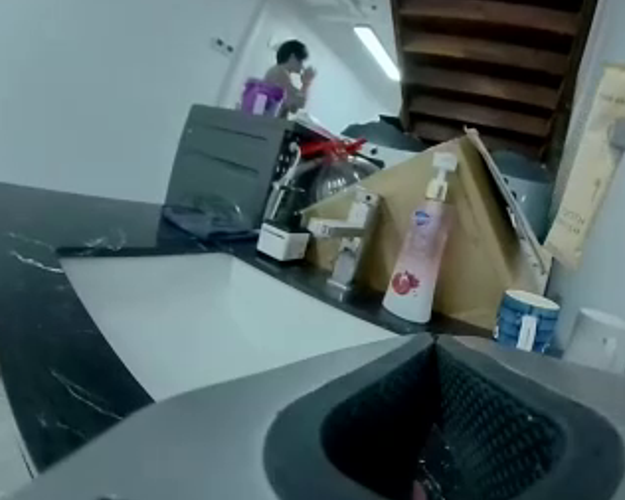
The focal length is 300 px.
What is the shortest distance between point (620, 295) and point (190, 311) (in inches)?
38.21

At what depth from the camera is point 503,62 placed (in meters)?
1.378

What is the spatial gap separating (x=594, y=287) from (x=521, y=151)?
5.570 feet

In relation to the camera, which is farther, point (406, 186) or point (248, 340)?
point (248, 340)

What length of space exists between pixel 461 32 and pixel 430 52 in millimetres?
265

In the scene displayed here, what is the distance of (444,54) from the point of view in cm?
159.8

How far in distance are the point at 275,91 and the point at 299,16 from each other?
2.217 meters

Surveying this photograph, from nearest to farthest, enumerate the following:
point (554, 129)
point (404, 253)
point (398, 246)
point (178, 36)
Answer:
point (404, 253)
point (398, 246)
point (554, 129)
point (178, 36)

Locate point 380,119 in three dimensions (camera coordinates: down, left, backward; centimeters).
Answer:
(-70.2, -33.6, -149.1)

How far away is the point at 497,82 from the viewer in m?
1.590

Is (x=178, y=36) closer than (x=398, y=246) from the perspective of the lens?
No

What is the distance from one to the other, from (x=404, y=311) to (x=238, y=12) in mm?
2748

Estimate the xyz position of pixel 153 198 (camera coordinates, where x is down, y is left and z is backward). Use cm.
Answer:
(-34.5, 123.2, -234.8)

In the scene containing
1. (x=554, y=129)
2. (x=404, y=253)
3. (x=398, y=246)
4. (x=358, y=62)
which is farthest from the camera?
(x=358, y=62)

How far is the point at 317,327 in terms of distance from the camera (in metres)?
0.485

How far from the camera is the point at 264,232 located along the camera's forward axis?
58.7 cm

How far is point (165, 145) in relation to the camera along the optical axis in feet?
7.350

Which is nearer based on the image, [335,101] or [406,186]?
[406,186]

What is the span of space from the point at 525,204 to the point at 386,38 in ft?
8.320

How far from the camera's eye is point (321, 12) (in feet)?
8.503

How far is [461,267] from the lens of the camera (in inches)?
17.45

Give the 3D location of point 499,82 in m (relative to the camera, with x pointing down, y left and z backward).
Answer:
(-1.179, -1.246, -1.582)

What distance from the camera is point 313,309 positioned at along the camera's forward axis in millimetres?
492
